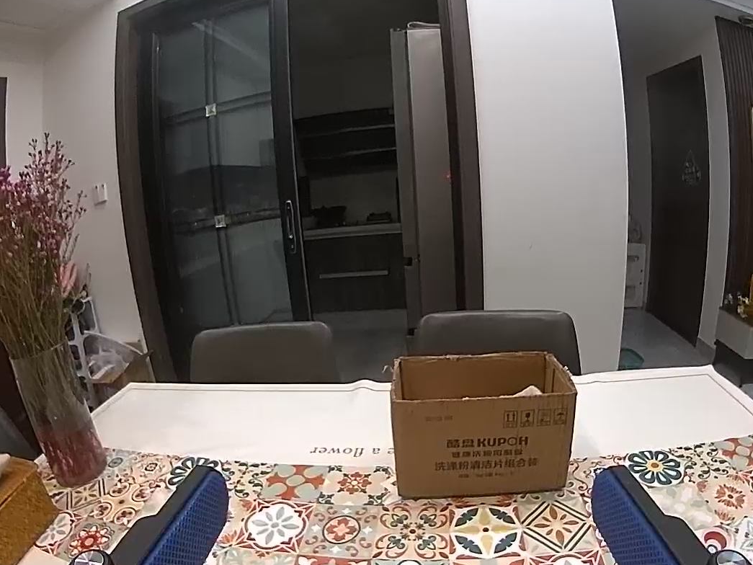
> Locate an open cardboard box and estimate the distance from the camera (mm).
(x=483, y=434), 535mm
